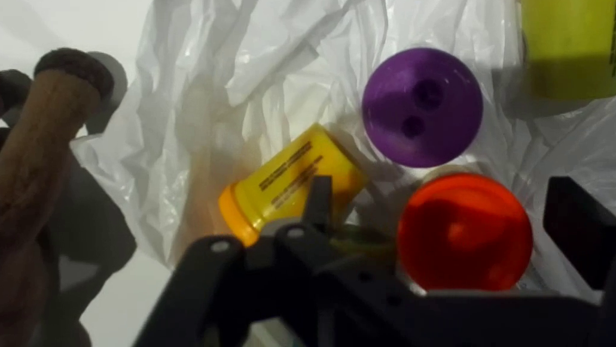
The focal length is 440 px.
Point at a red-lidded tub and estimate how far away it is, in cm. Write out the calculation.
Location: (464, 234)
Edges: (397, 231), (532, 232)
Size in pixels = √((532 - 397)² + (232 - 231)²) = 135 px
Actual size ≈ 4.8 cm
Depth = focal length · actual size / size in pixels = 440 · 4.8 / 135 = 15.6 cm
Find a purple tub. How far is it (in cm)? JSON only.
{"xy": [423, 106], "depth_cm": 15.8}
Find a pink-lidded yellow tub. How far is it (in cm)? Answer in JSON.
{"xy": [578, 35], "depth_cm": 16.8}
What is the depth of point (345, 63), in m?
0.213
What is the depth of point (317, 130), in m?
0.201
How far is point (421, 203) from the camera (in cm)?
16.4
